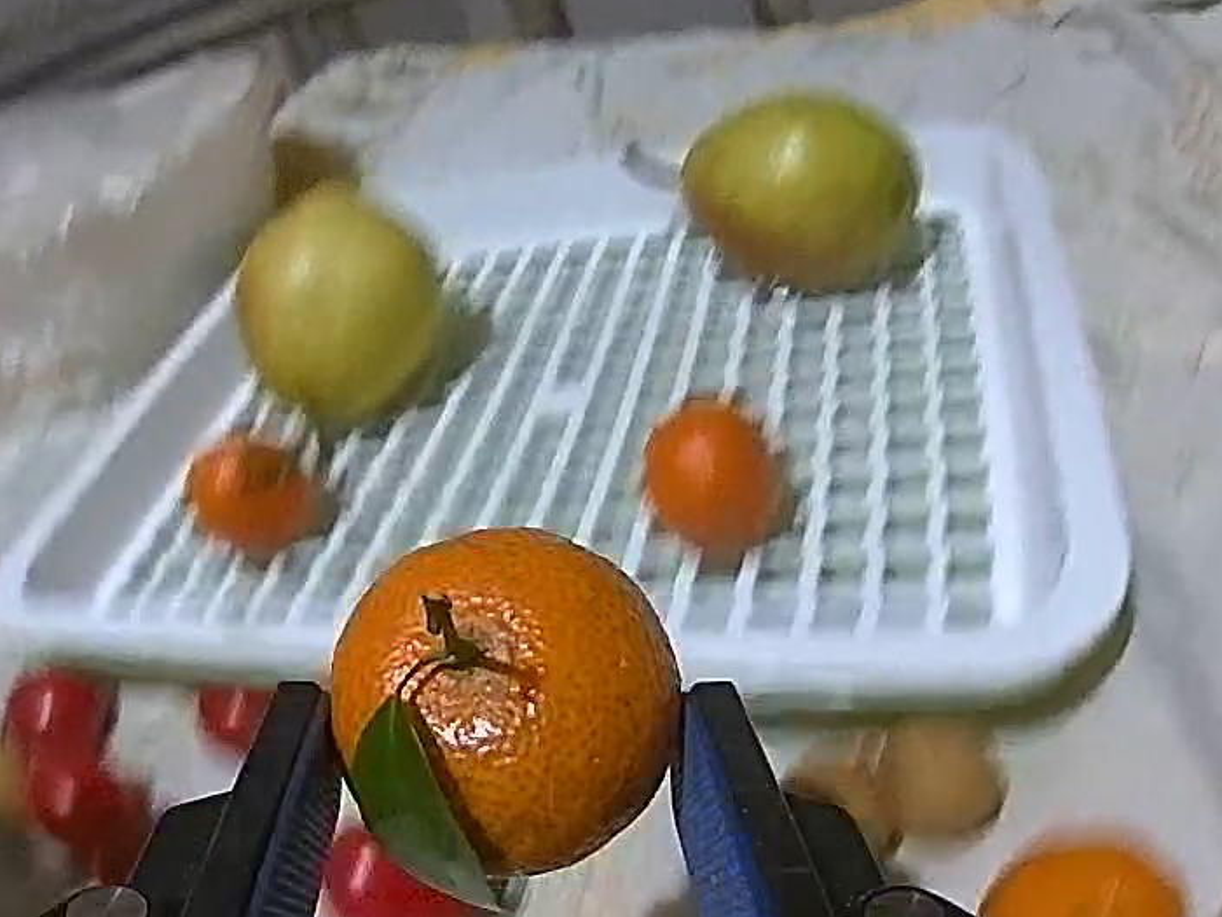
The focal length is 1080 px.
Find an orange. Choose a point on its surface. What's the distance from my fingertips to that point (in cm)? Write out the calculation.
Where the fingertips would meet: pixel (499, 733), depth ~ 12.9 cm
Orange: pixel (554, 737), depth ~ 10.4 cm
Forward = object depth - fingertip depth = 10.4 - 12.9 = -2.5 cm
Right of the fingertips ~ 0.5 cm
Down from the fingertips ~ -0.7 cm
Straight-line distance = sqrt(forward**2 + right**2 + down**2) = sqrt((-2.5)**2 + 0.5**2 + (-0.7)**2) = 2.6 cm
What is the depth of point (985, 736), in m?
0.21
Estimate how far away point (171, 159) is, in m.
0.42
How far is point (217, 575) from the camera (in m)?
0.32
